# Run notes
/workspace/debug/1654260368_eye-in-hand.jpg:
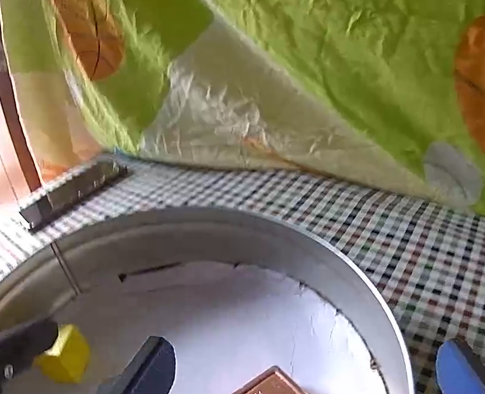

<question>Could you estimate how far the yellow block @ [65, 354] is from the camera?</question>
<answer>About 20.3 centimeters</answer>
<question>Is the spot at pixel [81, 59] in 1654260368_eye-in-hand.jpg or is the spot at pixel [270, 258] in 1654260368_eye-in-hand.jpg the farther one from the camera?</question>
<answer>The spot at pixel [81, 59] in 1654260368_eye-in-hand.jpg</answer>
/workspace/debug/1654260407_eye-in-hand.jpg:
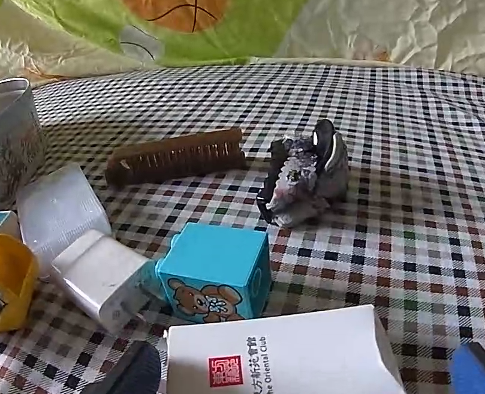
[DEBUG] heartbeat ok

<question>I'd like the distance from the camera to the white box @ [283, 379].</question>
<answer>About 10.5 centimeters</answer>
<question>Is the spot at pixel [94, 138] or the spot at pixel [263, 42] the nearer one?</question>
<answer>The spot at pixel [94, 138]</answer>
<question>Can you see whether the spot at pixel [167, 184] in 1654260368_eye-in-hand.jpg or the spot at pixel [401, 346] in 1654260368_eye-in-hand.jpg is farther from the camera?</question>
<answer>The spot at pixel [167, 184] in 1654260368_eye-in-hand.jpg</answer>
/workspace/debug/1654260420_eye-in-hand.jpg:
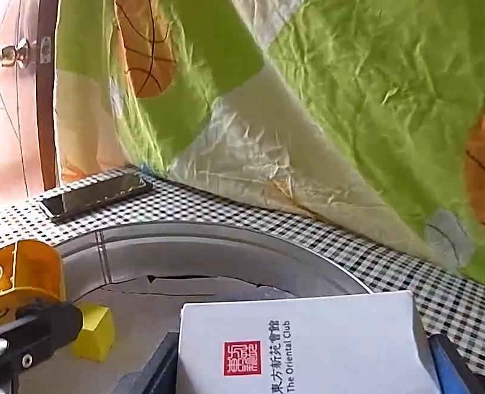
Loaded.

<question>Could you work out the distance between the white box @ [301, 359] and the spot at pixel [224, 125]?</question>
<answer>About 40.2 centimeters</answer>
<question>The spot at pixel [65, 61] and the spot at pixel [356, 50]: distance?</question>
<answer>About 50.4 centimeters</answer>
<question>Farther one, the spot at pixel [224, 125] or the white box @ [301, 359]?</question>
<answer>The spot at pixel [224, 125]</answer>
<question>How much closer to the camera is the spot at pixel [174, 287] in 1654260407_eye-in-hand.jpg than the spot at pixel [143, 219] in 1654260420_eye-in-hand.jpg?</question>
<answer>30.1 centimeters</answer>
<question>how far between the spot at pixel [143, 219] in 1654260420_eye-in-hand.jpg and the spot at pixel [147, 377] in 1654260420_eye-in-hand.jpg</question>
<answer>About 37.3 centimeters</answer>
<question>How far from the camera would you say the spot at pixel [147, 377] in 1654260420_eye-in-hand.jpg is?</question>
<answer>About 8.8 centimeters</answer>
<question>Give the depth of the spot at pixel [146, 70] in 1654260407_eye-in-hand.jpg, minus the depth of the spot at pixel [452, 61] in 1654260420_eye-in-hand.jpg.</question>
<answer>22.1 centimeters</answer>
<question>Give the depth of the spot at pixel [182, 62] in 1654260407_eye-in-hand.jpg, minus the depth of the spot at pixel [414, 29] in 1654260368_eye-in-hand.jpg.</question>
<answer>24.1 centimeters</answer>
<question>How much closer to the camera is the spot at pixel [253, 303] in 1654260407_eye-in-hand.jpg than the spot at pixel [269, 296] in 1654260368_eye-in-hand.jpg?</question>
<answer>11.1 centimeters</answer>
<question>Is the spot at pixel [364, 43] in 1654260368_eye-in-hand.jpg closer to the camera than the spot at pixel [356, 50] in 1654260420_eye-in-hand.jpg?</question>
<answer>Yes</answer>
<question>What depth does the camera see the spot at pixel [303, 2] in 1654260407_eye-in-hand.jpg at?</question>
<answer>About 39.7 centimeters</answer>
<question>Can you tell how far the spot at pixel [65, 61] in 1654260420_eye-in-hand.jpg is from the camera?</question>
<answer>About 57.8 centimeters</answer>
